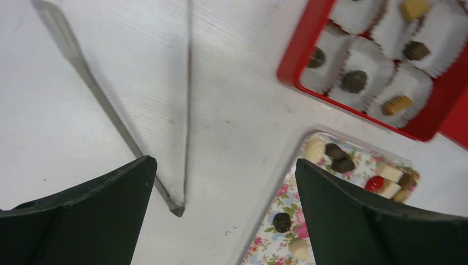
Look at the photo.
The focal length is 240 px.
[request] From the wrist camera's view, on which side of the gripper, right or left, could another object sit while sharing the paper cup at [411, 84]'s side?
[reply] right
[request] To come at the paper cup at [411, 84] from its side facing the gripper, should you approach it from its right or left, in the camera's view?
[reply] left
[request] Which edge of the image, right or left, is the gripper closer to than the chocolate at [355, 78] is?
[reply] left
